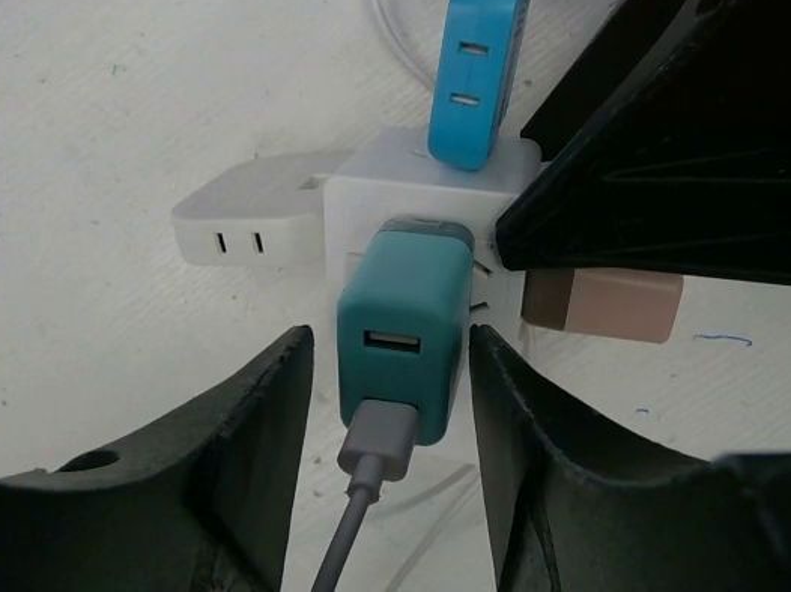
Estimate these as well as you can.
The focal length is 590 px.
Prompt: Would the teal plastic USB plug at (403, 305) have to shift right in the image to move horizontally toward the white plug at (253, 217)?
Response: no

Prompt: If the arm was aimed at the teal plastic USB plug at (403, 305) but stopped at the white plug at (253, 217), on which side of its target did it miss, right or left?
Response: left

Prompt: Compared with the teal plastic USB plug at (403, 305), does the white plug at (253, 217) need the focus ring turned more toward minimum focus?
Response: no

